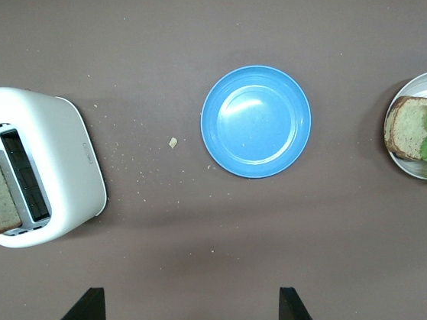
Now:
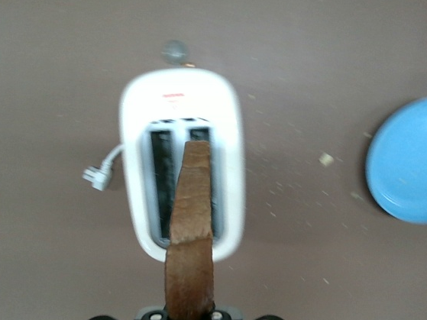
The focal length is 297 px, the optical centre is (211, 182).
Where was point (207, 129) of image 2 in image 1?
[16, 131]
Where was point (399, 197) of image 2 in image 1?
[247, 159]
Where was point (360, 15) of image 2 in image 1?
[161, 22]
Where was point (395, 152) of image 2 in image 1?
[227, 121]
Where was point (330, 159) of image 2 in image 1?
[177, 141]
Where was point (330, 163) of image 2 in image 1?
[178, 144]
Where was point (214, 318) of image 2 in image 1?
on the gripper
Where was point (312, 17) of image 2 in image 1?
[123, 33]
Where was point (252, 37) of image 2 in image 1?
[82, 60]
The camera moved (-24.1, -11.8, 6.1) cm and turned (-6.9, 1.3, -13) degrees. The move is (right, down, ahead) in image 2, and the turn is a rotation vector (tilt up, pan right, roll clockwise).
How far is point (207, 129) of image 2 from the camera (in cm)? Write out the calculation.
Match in image 1: (16, 131)
Lens distortion: small
Corrected for the turn = (16, 131) rotated by (6.9, -1.3, 13) degrees = (20, 46)
Shift in x = 20 - 207 = -187 px
Pixels from centre = 20 - 211 = -191 px
Depth = (focal length × move right - pixels from centre × move ahead) / shift = (297 × (-24.1) - (-191) × 6.1) / (-187) = (-7157.7 - (-1165.1)) / (-187) = -5992.6 / (-187) = 32.0 cm
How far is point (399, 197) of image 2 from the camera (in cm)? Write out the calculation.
Match in image 1: (247, 159)
Lens distortion: small
Corrected for the turn = (247, 159) rotated by (6.9, -1.3, 13) degrees = (249, 131)
Shift in x = 249 - 399 = -150 px
Pixels from centre = 249 - 211 = 38 px
Depth = (focal length × move right - pixels from centre × move ahead) / shift = (297 × (-24.1) - 38 × 6.1) / (-150) = (-7157.7 - 231.8) / (-150) = -7389.5 / (-150) = 49.3 cm
